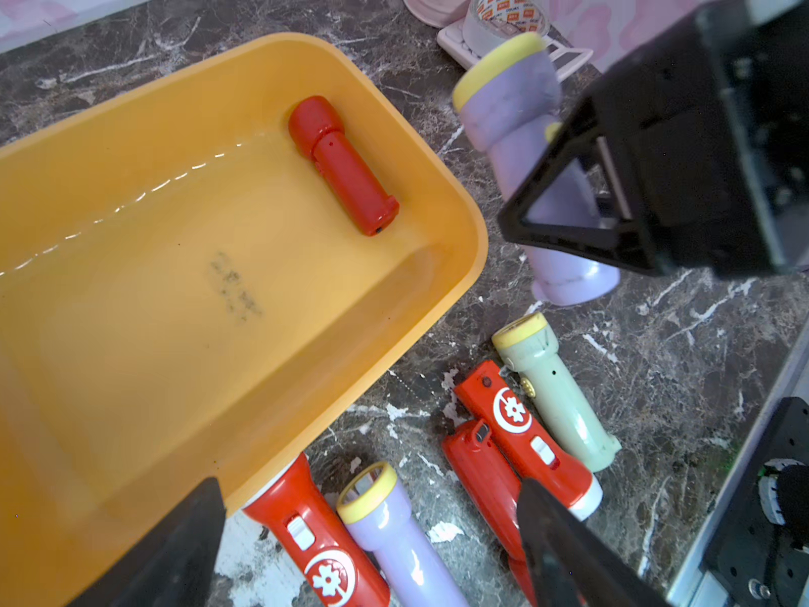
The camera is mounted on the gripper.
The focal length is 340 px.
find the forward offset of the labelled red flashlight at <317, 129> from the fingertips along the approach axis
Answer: 10.5 inches
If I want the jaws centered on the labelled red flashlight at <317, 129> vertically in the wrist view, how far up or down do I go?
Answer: up: 3.1 inches
